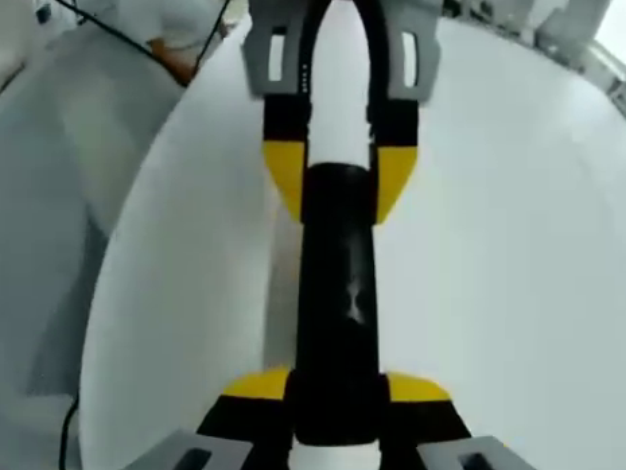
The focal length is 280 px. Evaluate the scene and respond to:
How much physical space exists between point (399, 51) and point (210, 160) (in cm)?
18.8

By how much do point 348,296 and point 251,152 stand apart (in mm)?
172

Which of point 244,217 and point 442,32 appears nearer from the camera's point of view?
point 244,217

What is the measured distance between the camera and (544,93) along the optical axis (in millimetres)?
367

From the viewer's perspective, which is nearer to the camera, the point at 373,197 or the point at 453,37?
the point at 373,197

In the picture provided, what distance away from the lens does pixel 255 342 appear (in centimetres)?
16.9

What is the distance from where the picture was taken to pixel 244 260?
19.6 cm

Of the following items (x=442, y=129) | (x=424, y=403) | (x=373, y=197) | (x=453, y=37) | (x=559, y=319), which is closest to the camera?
(x=424, y=403)

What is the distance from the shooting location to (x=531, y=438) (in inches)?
4.92

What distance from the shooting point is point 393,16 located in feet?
0.33

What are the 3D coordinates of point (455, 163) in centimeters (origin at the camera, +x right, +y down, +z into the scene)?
(13.9, -7.0, 24.8)

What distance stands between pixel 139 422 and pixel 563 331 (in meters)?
0.34

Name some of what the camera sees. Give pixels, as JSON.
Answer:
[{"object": "cable", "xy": [63, 459]}]

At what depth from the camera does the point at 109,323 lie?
0.17m

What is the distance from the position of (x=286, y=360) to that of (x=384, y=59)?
17.6 centimetres

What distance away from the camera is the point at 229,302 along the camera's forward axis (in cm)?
18.1

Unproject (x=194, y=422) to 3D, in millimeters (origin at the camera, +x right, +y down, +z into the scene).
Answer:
(-77, 118, 140)

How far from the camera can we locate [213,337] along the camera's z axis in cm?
16.9
